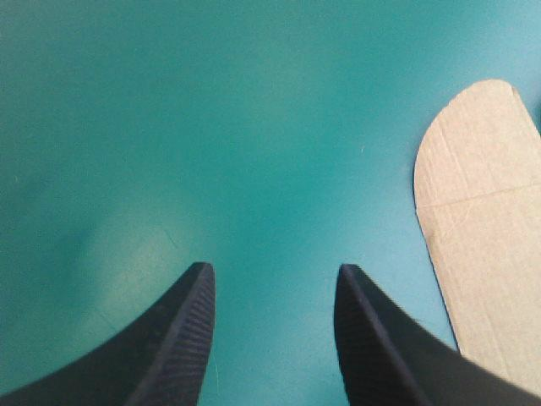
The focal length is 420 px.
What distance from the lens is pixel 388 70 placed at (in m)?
0.354

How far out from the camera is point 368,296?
98 millimetres

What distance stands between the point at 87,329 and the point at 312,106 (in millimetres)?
231

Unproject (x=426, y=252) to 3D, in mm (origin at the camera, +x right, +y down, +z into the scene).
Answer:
(105, 46, 282)

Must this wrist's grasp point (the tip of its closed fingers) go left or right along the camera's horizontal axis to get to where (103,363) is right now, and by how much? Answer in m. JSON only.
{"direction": "left", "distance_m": 0.029}

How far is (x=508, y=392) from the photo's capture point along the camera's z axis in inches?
2.51

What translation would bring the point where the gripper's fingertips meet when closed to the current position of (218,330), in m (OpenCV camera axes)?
(-0.035, 0.064, 0.151)

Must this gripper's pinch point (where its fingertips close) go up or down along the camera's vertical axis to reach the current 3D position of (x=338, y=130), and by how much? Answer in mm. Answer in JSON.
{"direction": "up", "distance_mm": 74}

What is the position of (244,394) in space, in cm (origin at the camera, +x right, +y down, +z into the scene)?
(-1.5, 12.8, 25.6)

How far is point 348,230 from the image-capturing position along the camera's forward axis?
0.290 metres

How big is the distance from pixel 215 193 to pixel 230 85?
100 mm

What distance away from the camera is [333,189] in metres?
0.305

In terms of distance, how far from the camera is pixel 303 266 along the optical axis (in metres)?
0.283

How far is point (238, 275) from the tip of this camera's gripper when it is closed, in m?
0.169

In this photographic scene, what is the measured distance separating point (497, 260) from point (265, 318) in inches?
6.18

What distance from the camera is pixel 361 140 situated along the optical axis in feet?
1.052

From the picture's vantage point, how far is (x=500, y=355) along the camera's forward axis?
25.2 cm

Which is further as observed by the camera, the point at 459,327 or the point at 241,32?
the point at 241,32

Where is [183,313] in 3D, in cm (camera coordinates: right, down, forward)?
(-1.8, 2.8, 8.9)

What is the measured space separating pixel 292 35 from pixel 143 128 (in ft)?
0.515

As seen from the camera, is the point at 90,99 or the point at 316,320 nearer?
the point at 316,320

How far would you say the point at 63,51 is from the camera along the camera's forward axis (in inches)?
14.94

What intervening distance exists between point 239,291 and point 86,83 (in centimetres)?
22.5

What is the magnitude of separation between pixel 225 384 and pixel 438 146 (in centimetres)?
22.9

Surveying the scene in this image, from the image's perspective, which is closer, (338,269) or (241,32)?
(338,269)
